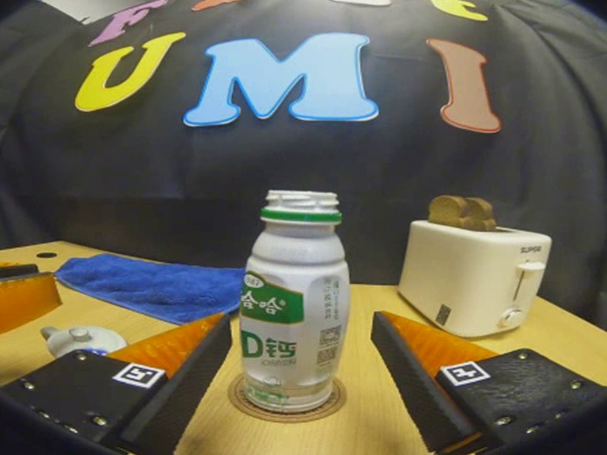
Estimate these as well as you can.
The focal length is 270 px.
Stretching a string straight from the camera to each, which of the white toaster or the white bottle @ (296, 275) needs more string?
the white toaster
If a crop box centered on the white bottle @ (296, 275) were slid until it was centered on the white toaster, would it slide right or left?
right
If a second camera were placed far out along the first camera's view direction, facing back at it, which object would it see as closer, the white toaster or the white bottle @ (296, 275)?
the white toaster
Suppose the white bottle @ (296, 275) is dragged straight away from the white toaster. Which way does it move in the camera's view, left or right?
left
